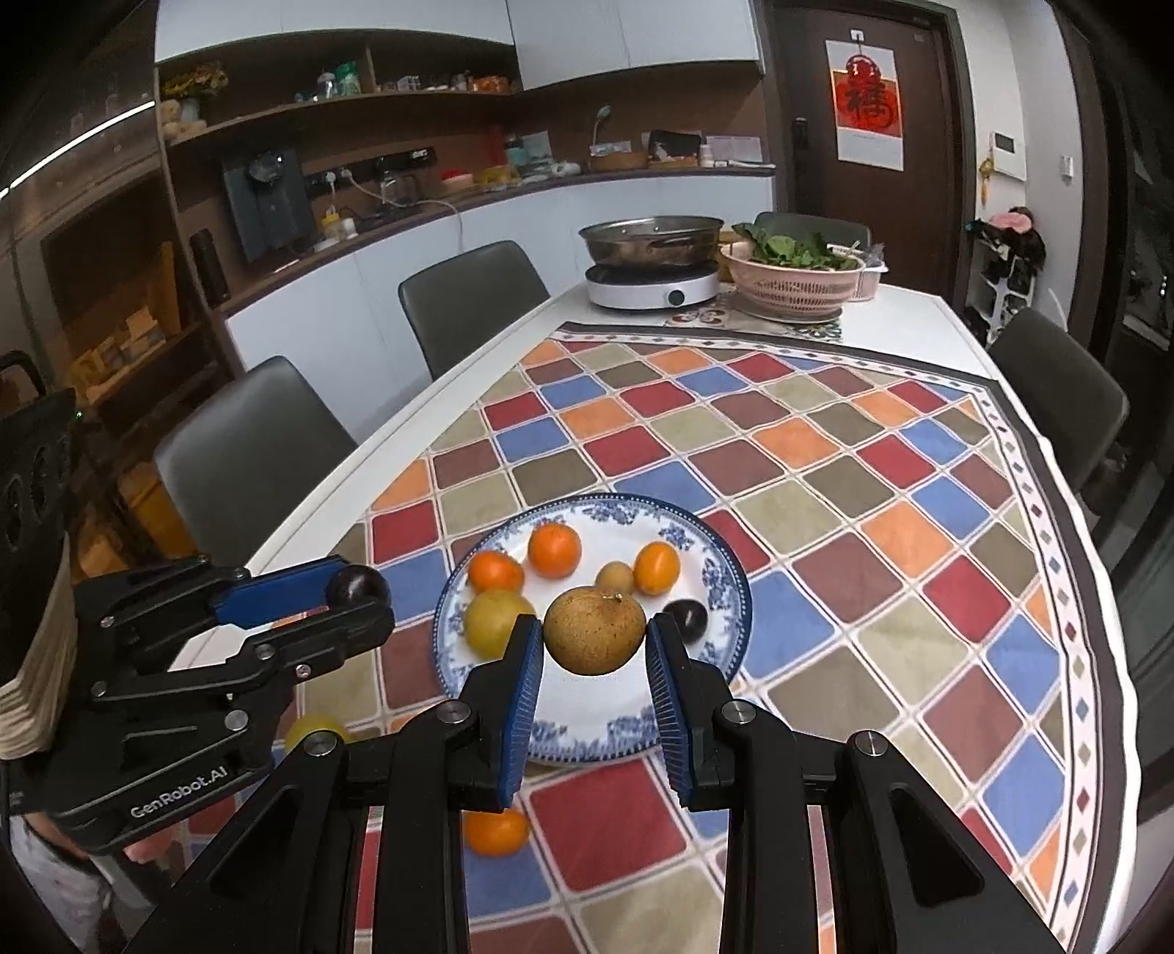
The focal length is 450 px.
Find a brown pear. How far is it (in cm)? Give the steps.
Position in the image: (594, 629)
Opposite edges: (543, 620), (639, 643)
Apparent size = √((639 − 543)² + (643 − 620)²) = 99 px
Actual size ≈ 2.7 cm
Distance from the camera = focal length × actual size / apparent size = 450 × 2.7 / 99 = 12.3 cm
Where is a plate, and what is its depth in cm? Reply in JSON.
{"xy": [723, 569], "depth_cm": 30.4}
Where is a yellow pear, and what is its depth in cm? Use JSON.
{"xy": [499, 622], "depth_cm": 26.1}
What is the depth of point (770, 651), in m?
0.265
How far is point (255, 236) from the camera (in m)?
0.864
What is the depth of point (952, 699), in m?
0.204
